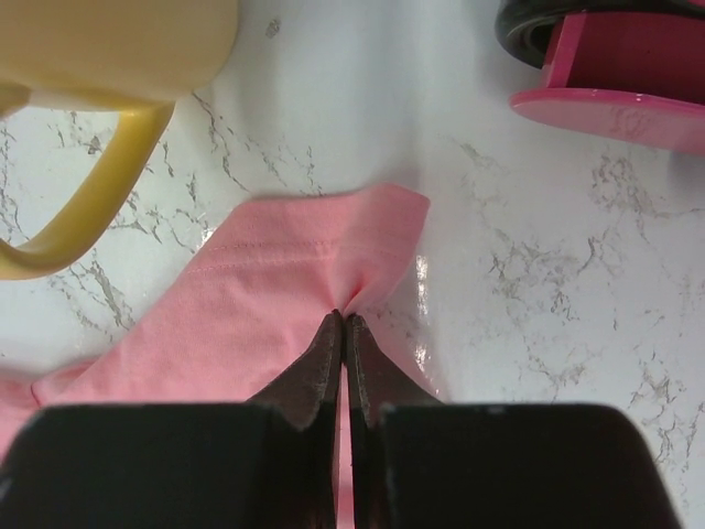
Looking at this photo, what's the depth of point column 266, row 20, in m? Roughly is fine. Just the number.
0.15
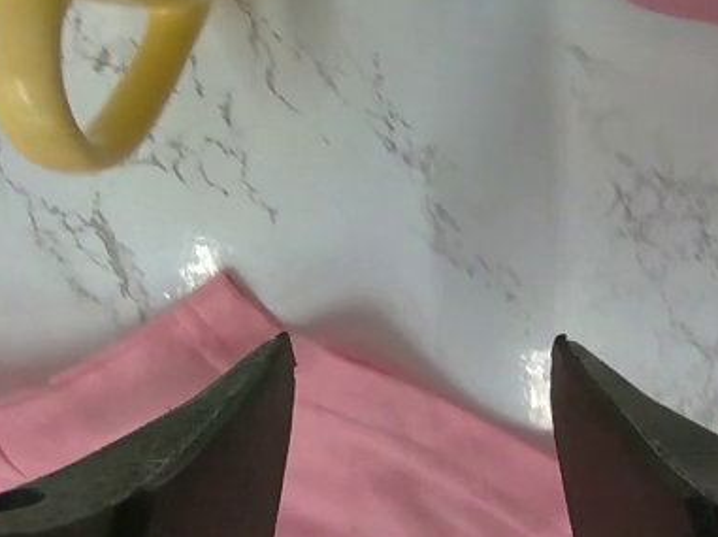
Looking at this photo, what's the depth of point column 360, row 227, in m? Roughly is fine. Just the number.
0.22
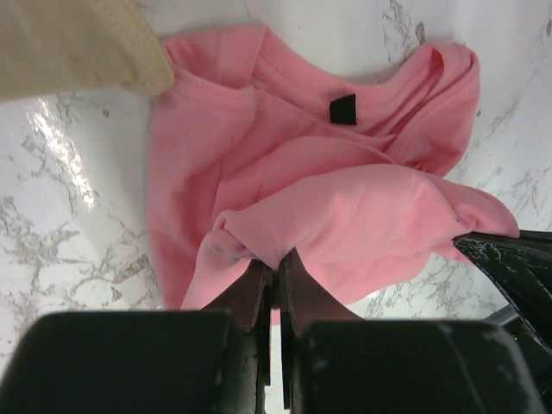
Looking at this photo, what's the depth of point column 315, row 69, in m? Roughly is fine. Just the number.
0.20
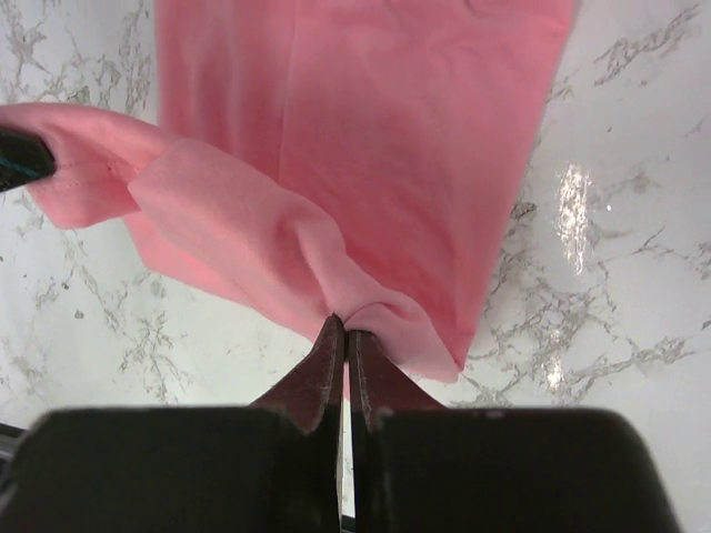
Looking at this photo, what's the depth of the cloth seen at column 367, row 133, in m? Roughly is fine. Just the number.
0.22
